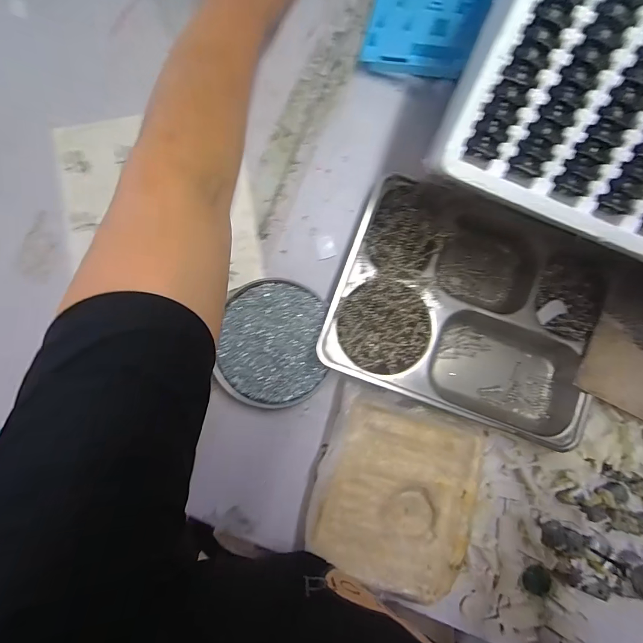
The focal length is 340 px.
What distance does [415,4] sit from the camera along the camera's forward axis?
394 mm

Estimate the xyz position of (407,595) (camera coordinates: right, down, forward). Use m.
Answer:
(0.086, 0.274, 0.338)

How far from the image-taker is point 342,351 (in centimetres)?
34.6

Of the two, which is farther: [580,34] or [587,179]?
[587,179]

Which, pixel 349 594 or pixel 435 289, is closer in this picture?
pixel 349 594

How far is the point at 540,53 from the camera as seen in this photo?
0.686ft

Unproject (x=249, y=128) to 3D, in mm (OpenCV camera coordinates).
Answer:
(-81, -218, 382)

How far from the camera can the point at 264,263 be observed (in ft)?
1.26

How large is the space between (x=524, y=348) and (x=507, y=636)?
30.9 centimetres

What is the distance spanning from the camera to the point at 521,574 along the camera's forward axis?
364 millimetres

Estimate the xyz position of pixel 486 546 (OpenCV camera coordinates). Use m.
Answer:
(0.177, 0.241, 0.363)

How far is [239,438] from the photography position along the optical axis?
14.89 inches

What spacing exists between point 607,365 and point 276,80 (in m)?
0.47

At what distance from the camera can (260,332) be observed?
376 mm

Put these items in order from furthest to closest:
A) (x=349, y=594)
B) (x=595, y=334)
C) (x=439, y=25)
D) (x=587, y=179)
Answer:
(x=439, y=25) > (x=595, y=334) > (x=349, y=594) > (x=587, y=179)

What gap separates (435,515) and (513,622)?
0.482 ft

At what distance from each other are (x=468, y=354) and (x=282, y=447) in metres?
0.23

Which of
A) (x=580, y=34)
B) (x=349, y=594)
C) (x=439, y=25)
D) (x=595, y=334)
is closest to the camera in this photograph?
(x=580, y=34)

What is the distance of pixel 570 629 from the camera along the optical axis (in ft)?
1.22

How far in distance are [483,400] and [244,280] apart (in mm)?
303

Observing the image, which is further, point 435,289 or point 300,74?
point 300,74

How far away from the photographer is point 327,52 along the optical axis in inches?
15.64

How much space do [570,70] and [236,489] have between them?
45.4 centimetres
